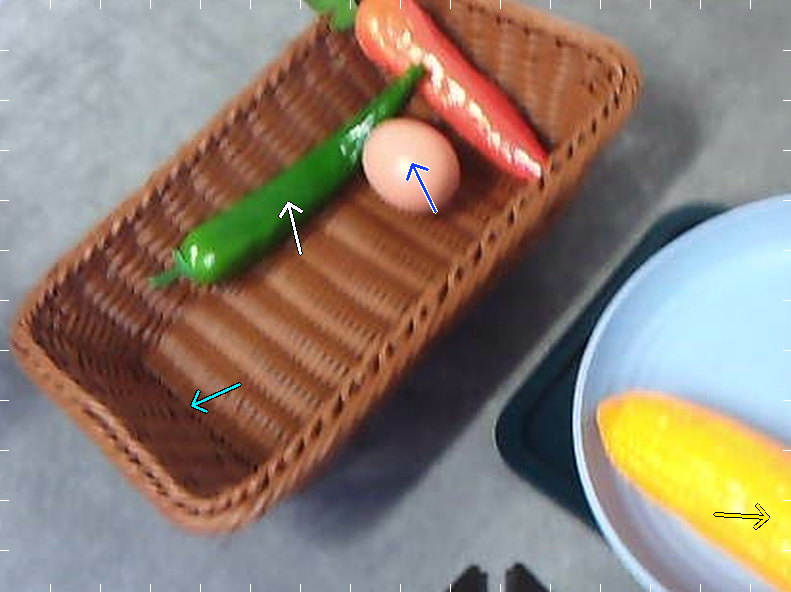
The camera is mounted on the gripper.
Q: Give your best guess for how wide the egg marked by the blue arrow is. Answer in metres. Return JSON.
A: {"estimate_m": 0.050}
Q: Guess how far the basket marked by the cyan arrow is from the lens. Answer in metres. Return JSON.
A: {"estimate_m": 0.436}
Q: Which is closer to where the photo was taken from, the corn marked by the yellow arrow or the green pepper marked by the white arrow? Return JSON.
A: {"estimate": "corn"}
